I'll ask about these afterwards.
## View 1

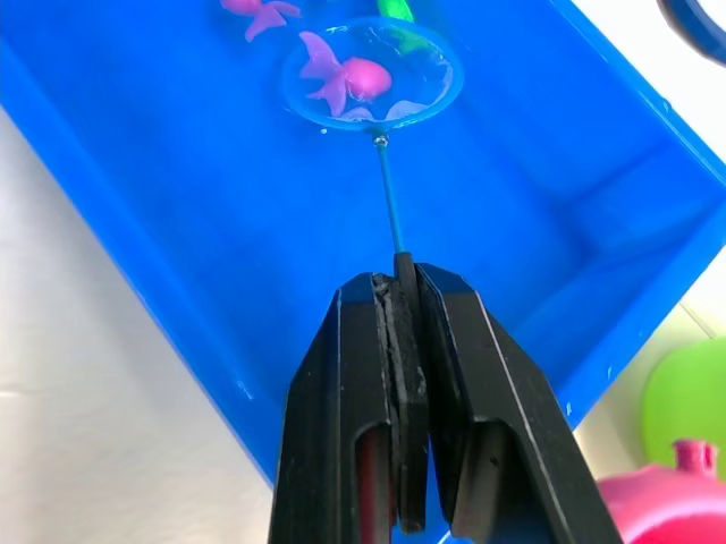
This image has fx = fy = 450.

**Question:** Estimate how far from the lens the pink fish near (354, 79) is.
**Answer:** 7.2 in

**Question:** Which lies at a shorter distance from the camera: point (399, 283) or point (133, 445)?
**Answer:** point (399, 283)

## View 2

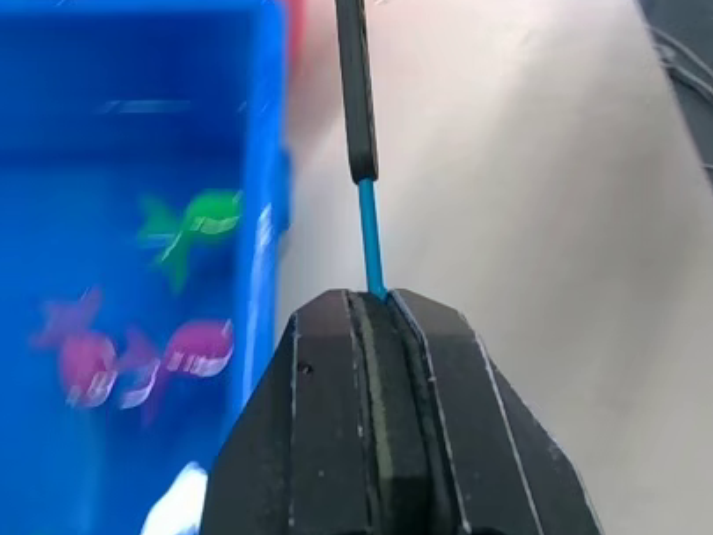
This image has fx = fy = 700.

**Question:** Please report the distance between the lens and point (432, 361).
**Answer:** 2.7 in

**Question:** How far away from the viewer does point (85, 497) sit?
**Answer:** 7.9 in

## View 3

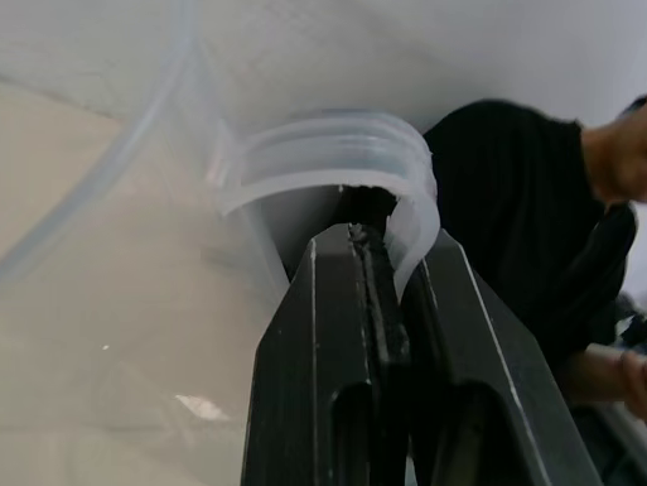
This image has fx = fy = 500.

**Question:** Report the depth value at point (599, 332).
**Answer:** 34.4 in

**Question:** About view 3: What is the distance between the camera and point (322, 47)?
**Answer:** 24.5 in

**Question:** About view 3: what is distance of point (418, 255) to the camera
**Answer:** 2.7 in

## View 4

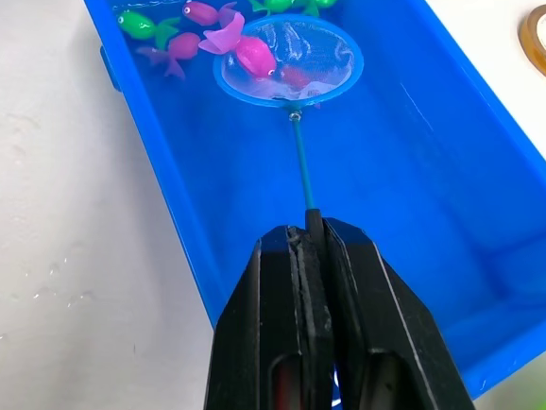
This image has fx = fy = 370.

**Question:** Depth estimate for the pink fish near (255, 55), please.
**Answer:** 7.5 in

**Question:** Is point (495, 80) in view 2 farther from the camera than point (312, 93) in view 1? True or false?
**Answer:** true

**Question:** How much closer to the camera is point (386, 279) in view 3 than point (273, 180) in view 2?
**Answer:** 4.8 in

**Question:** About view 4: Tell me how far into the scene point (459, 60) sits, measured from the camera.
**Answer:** 8.3 in

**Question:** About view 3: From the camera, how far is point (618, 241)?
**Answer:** 33.0 in

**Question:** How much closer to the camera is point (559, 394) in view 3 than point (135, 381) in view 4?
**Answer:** 5.2 in

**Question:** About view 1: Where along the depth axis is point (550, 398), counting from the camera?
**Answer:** 2.4 in

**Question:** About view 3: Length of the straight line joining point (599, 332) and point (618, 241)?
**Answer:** 6.5 in

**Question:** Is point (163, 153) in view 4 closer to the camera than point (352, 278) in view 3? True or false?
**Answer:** false

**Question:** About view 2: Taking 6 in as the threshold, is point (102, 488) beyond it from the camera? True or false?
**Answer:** true

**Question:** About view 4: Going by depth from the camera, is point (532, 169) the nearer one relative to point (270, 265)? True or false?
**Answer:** false

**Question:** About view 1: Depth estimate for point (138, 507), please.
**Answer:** 6.0 in

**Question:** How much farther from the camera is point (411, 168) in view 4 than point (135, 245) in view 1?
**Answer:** 5.6 in

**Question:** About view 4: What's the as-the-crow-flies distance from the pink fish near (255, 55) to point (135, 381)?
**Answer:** 7.1 in

